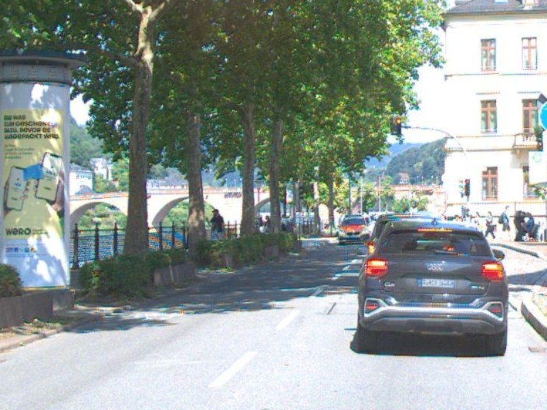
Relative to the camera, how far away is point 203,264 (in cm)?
3950

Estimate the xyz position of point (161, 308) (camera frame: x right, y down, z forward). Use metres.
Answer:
(-2.03, 1.82, 23.30)

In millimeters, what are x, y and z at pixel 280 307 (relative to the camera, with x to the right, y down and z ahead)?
(122, 1684, 21678)

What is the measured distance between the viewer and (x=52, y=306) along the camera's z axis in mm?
20502

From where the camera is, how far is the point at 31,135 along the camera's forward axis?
22288mm

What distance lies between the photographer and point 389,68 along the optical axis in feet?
162

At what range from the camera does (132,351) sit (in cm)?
1572

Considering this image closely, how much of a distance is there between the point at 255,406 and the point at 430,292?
13.1ft

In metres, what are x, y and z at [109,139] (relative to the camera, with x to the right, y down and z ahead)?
(-6.48, -2.48, 51.27)

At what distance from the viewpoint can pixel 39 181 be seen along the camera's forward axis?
73.3 ft

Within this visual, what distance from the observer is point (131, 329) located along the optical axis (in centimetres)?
1917

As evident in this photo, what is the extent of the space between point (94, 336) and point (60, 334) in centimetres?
57

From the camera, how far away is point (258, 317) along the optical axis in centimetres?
1949

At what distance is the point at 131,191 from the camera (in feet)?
103

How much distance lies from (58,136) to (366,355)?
32.1 feet

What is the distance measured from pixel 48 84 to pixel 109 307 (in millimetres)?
4064
